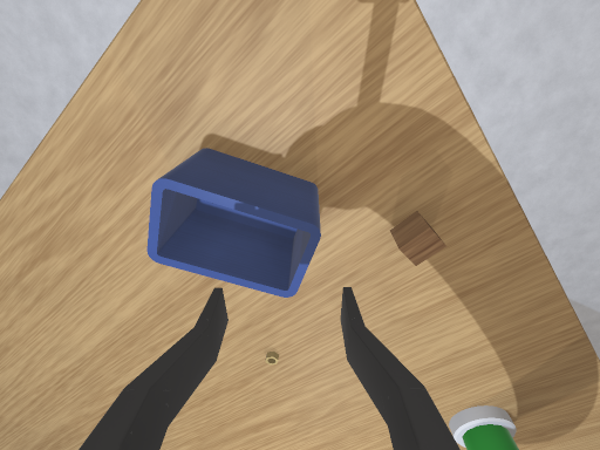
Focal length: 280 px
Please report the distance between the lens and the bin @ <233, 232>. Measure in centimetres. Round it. 26 centimetres
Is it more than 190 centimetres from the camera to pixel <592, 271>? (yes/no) no
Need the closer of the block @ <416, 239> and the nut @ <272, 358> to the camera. the block
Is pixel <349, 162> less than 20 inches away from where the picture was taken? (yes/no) yes
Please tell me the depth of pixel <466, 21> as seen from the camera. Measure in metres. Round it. 0.76 metres
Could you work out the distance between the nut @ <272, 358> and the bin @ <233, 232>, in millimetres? 204 millimetres
